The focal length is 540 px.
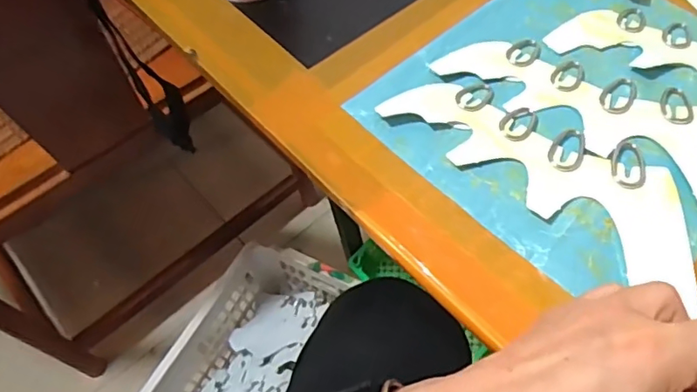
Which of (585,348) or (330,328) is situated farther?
(330,328)

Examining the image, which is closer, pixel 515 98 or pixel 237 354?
pixel 515 98

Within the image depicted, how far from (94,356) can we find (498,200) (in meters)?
0.894

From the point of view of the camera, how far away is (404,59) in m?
0.385

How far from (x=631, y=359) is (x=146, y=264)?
1127 millimetres

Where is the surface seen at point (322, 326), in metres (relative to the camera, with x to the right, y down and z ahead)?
(-0.015, 0.088, 0.378)

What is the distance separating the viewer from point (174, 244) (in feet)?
4.025

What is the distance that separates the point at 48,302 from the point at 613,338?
3.570ft

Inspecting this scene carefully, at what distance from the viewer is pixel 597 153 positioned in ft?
1.049

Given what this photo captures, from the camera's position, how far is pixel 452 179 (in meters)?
0.327

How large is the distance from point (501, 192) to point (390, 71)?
0.406 ft

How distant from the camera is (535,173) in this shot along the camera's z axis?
318 millimetres

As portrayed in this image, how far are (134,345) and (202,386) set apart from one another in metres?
0.203

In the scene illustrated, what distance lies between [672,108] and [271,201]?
82.7cm

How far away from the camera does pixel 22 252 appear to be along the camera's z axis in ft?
3.182

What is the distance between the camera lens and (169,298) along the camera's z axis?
1034 millimetres

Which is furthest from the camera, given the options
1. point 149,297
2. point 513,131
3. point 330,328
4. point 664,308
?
point 149,297

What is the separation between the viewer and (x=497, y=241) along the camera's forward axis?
0.302 m

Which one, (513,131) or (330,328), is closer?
(513,131)

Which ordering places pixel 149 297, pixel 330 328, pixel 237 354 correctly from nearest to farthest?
pixel 330 328 < pixel 237 354 < pixel 149 297

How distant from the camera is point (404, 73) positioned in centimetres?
37.7

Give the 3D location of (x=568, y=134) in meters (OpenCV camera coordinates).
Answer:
(0.141, -0.039, 0.330)

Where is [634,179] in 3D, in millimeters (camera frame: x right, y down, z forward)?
(172, -10, 308)
